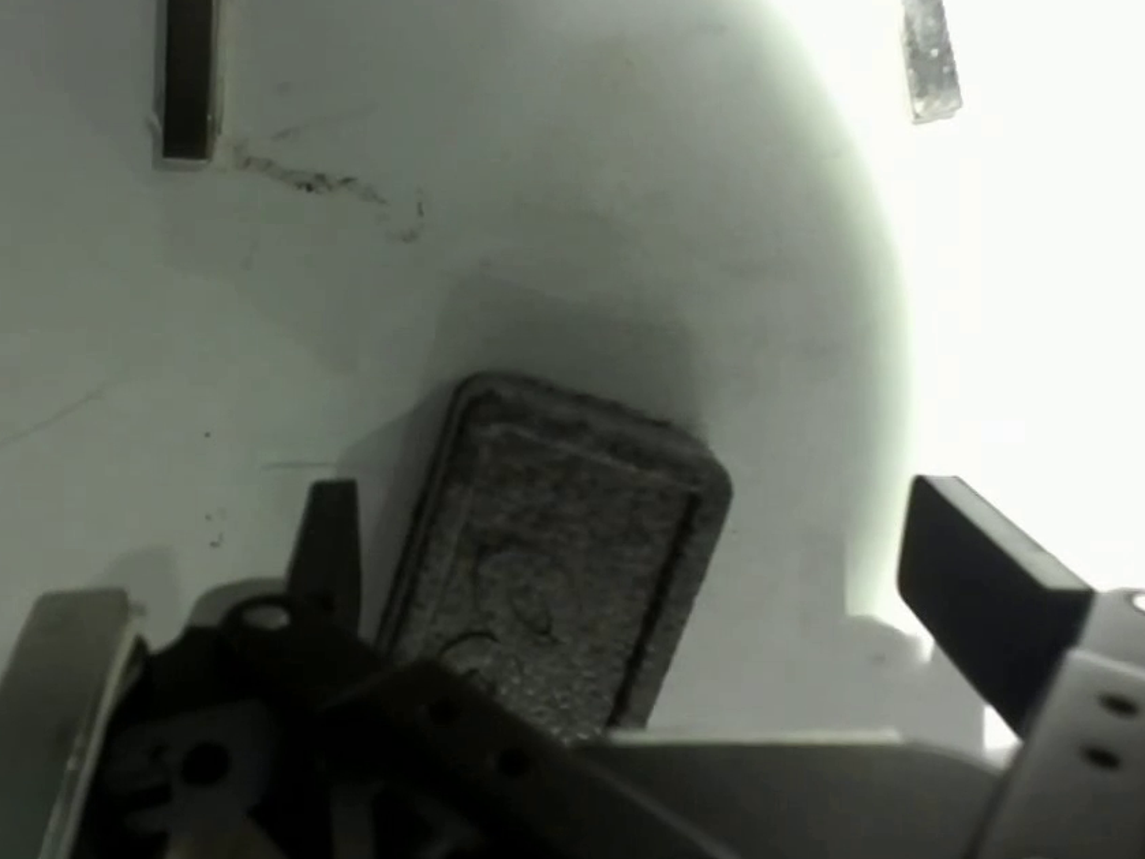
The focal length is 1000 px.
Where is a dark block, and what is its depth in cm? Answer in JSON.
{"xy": [556, 546], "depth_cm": 19.3}
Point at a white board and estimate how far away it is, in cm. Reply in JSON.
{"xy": [22, 299], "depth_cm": 21.3}
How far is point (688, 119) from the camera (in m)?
0.198
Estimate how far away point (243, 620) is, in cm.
11.1
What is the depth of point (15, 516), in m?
0.218
